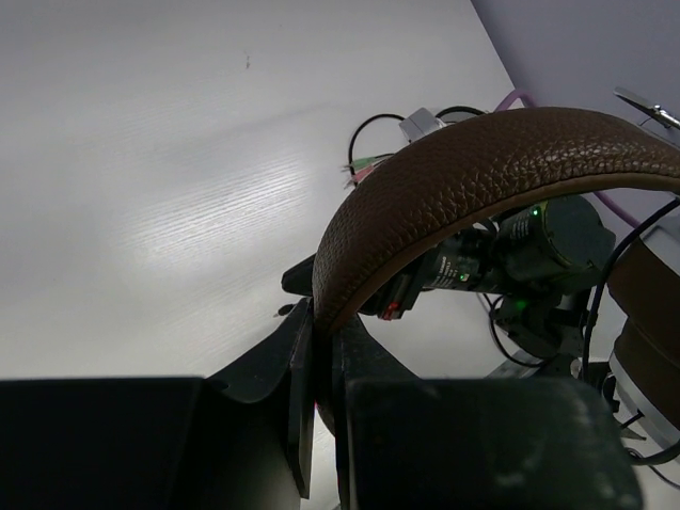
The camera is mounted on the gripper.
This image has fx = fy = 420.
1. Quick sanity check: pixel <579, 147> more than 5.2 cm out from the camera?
Yep
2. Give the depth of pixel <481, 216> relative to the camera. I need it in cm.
8.9
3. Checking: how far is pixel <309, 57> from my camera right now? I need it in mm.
566
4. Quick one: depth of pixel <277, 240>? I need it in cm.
49.1
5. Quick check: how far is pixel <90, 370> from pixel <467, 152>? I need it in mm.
416
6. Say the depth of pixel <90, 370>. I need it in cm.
38.8
